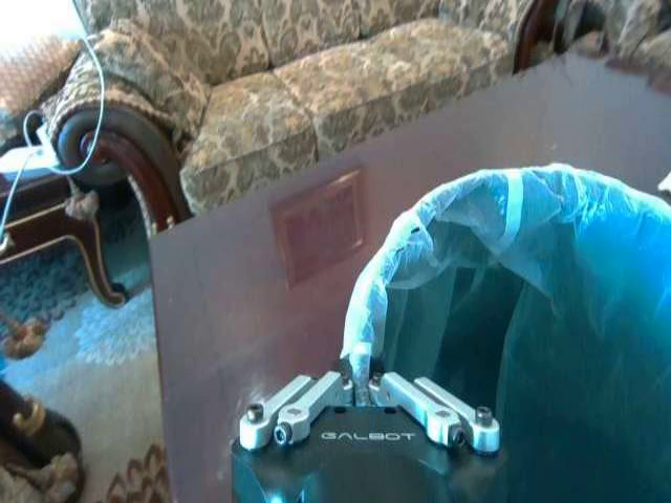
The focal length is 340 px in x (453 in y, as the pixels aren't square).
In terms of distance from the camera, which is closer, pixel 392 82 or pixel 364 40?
pixel 392 82

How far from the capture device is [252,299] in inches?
28.72

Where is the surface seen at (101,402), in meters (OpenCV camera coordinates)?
(-0.876, 0.409, 1.234)

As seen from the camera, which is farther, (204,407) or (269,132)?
(269,132)

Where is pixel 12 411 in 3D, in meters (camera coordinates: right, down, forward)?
(-0.816, 0.294, 0.841)

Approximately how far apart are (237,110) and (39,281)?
1.20m

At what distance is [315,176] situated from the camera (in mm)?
1007

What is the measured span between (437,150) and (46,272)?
1.92 metres

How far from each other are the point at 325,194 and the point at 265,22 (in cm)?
116.0

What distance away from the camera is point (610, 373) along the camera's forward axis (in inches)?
10.40

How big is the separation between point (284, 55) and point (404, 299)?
71.44 inches

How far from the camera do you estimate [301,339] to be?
2.128ft

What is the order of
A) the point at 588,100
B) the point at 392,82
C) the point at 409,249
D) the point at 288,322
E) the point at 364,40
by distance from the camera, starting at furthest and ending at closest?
1. the point at 364,40
2. the point at 392,82
3. the point at 588,100
4. the point at 288,322
5. the point at 409,249

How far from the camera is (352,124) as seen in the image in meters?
1.46

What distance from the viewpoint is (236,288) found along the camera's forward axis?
75.3 centimetres

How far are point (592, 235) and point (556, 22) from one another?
2.06 m

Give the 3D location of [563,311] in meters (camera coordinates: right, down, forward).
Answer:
(0.184, 0.036, 0.279)

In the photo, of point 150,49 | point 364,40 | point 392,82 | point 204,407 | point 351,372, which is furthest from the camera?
point 364,40

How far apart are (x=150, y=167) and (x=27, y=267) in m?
1.06

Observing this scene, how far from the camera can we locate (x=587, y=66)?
1293mm

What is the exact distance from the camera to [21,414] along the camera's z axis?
0.87m

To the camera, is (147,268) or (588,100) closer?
(588,100)

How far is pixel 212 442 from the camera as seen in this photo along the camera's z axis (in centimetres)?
54.3
